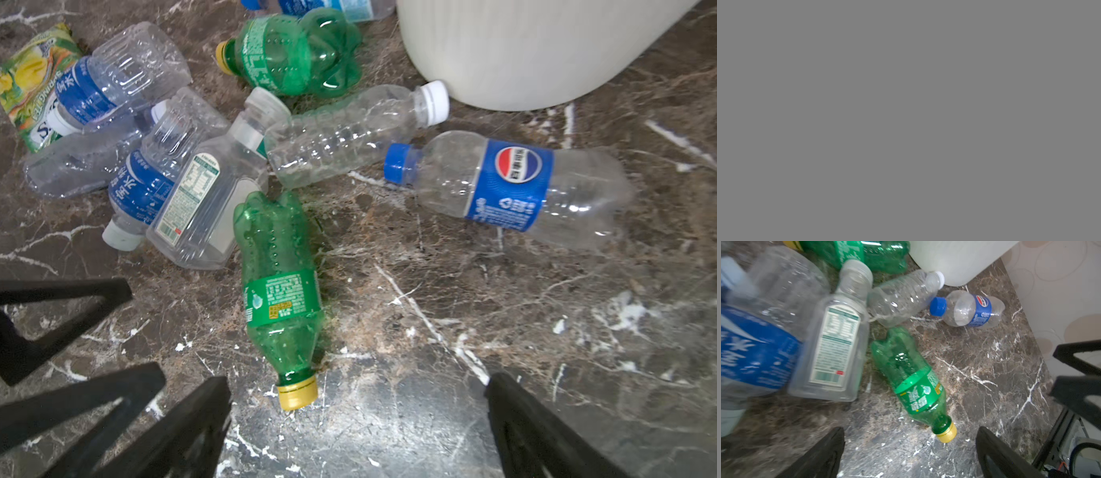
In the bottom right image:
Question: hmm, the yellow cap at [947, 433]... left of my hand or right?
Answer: right

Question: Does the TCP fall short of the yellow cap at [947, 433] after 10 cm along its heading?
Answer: no

